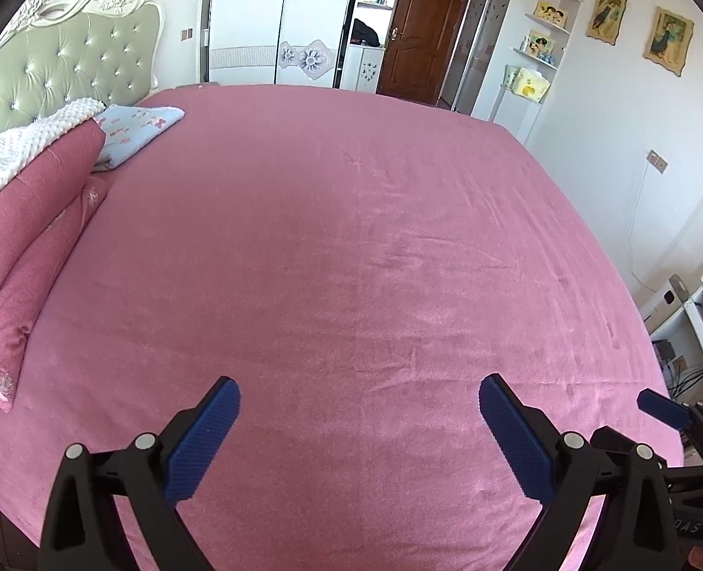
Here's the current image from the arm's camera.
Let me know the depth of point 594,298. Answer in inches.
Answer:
22.8 inches
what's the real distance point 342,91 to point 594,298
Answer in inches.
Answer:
56.6 inches
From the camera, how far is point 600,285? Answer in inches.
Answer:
24.4 inches
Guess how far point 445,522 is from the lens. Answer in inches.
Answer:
10.7 inches
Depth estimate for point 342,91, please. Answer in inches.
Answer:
51.4 inches
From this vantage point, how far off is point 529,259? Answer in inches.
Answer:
24.6 inches
